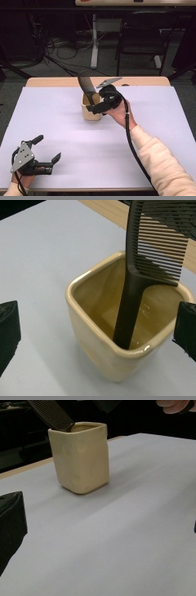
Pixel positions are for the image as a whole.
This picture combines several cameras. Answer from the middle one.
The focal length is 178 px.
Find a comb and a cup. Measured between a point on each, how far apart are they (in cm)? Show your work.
Comb: at (155, 238), depth ≈ 14.1 cm
Cup: at (99, 344), depth ≈ 12.8 cm
Offset across the image ≈ 9.3 cm
Depth offset = 14.1 - 12.8 = 1.3 cm
Total distance = √(offset across the image² + depth offset²) = √(9.3² + 1.3²) = 9.4 cm
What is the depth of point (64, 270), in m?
0.307
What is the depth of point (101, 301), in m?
0.211
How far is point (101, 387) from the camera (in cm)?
20.2
